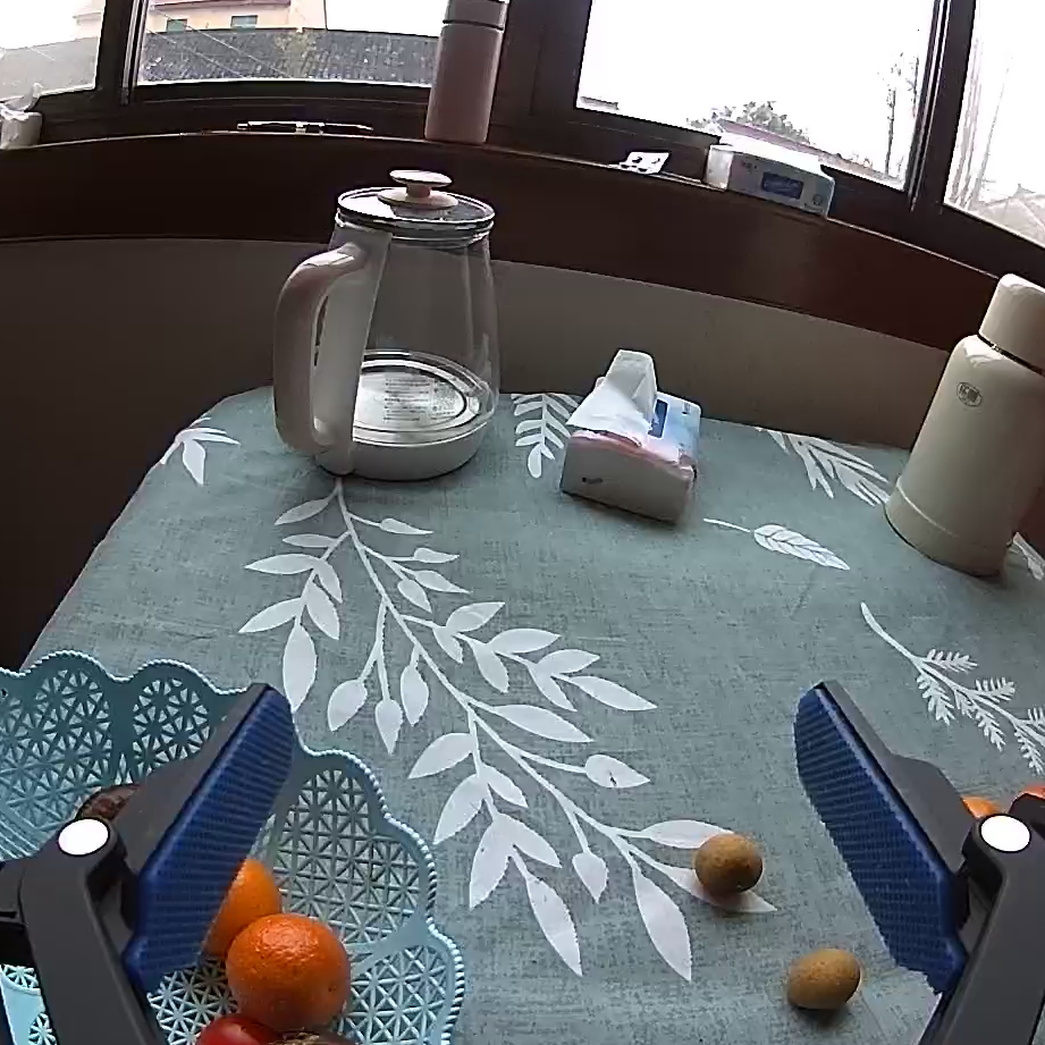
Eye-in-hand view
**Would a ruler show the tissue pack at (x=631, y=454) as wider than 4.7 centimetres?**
Yep

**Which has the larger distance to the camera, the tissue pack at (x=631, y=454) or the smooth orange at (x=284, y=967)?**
the tissue pack

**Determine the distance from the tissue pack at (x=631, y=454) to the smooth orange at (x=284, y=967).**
I get 39.3 centimetres.

